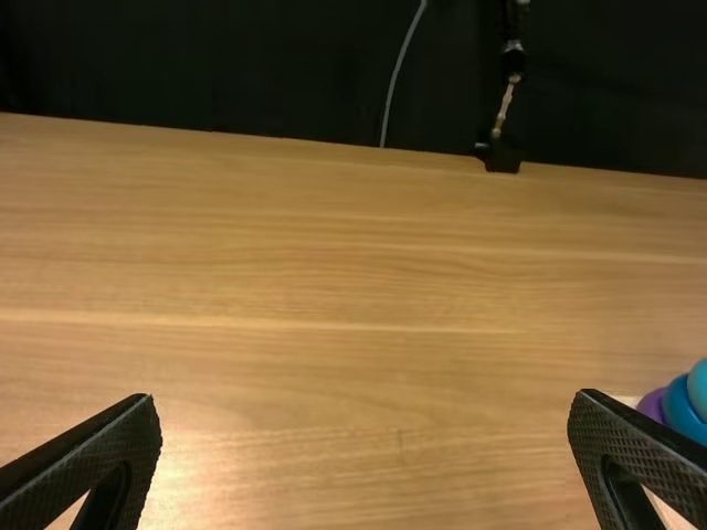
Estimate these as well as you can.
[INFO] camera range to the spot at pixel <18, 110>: 0.591 m
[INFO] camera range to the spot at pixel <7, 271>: 0.311 m
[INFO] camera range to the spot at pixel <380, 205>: 0.466 m
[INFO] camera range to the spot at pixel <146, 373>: 0.257 m
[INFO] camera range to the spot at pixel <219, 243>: 0.373 m
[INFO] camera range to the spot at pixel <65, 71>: 0.573 m
